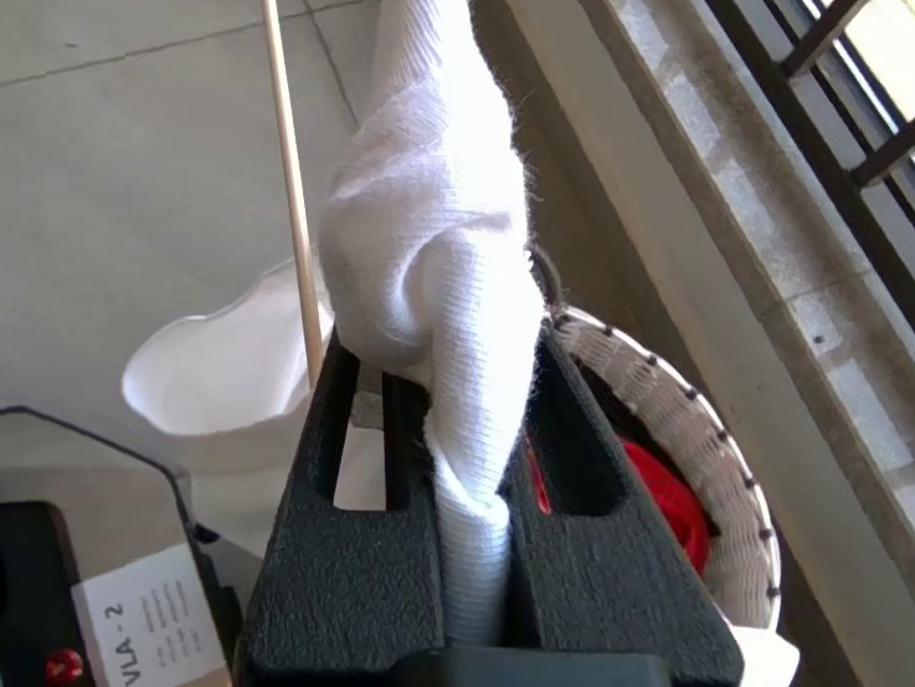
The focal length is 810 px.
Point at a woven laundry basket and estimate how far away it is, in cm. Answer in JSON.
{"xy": [680, 420], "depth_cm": 66.4}
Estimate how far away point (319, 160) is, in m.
1.111
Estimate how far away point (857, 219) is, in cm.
73.1
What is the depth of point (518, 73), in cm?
116.5
